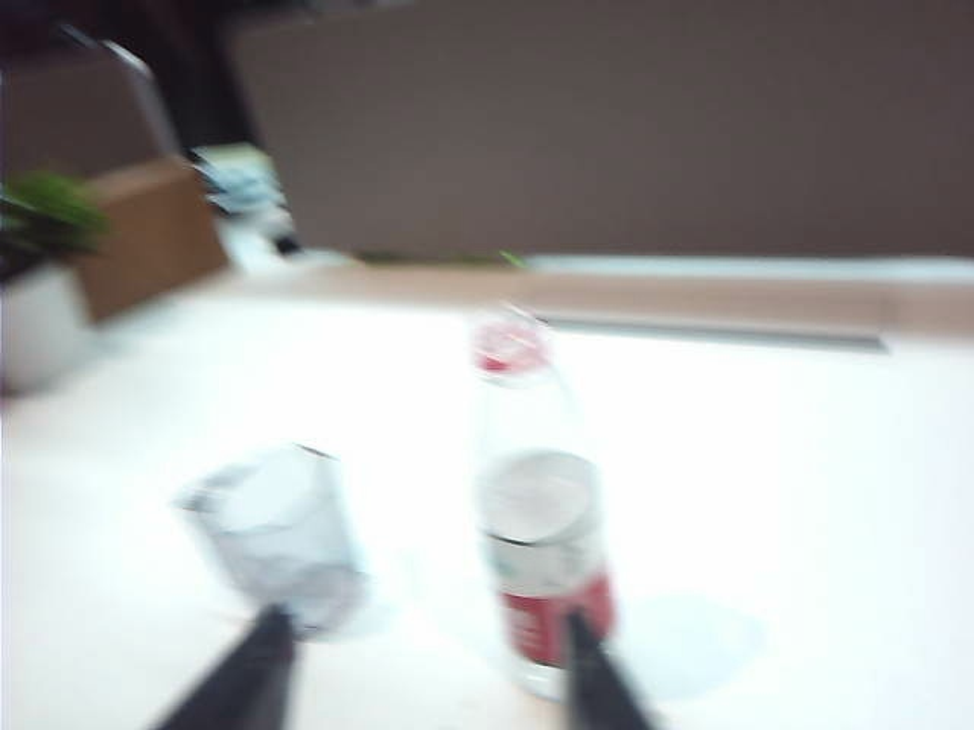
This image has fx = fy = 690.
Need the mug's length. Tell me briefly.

I'd guess 12 cm.

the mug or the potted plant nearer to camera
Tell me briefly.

The mug.

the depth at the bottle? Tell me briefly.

Somewhere near 30 cm.

